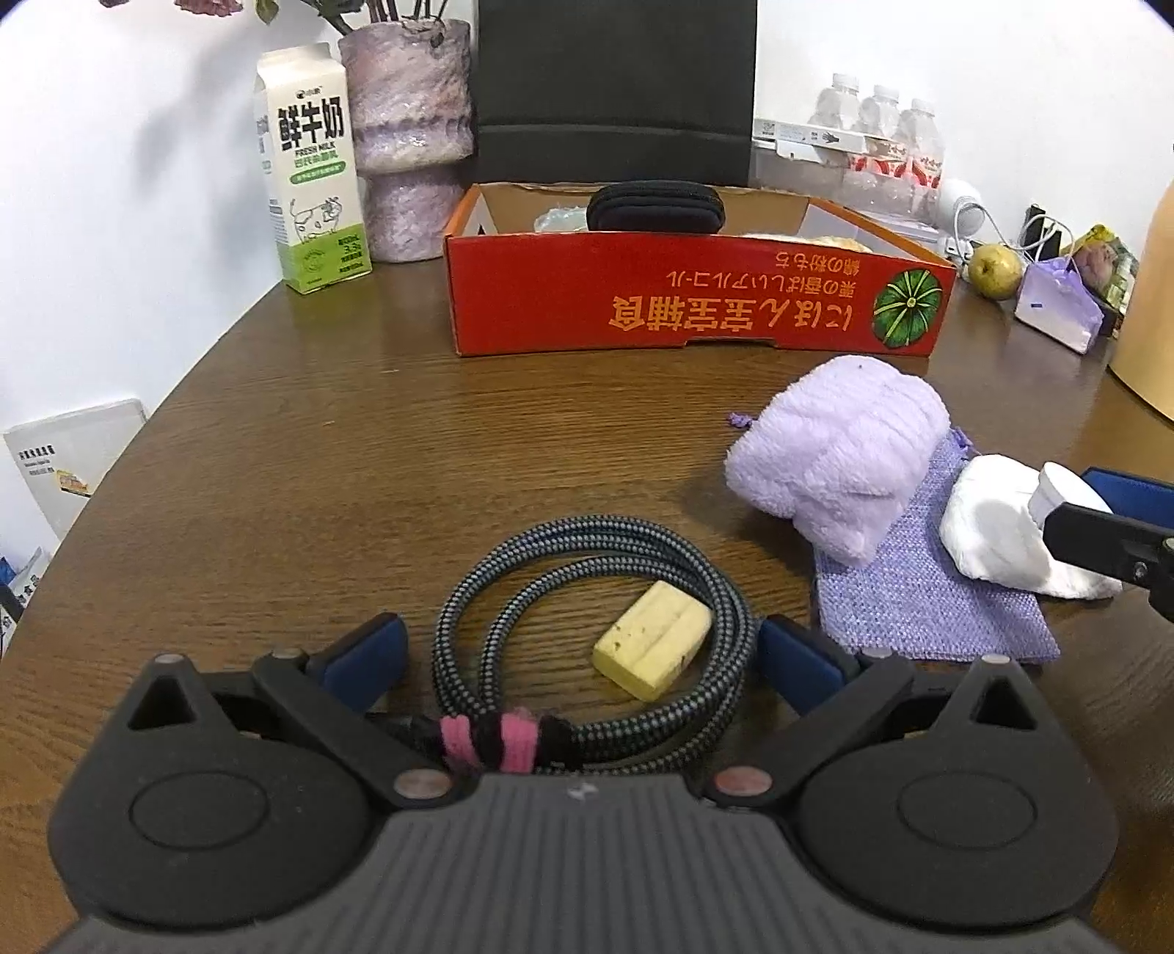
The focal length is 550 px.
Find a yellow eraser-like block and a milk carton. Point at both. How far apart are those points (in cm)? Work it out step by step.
Yellow eraser-like block: at (653, 647), depth ≈ 14.1 cm
Milk carton: at (312, 167), depth ≈ 36.1 cm
Difference across the image ≈ 39.8 cm
Depth difference = 36.1 - 14.1 = 22.0 cm
Total distance = √(difference across the image² + depth difference²) = √(39.8² + 22.0²) = 45.5 cm
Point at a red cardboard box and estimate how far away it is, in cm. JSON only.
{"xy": [690, 300], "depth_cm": 29.0}
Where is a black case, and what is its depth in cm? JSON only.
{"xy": [656, 204], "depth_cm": 25.0}
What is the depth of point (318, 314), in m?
0.377
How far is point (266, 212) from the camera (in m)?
0.503
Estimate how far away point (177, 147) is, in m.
0.420
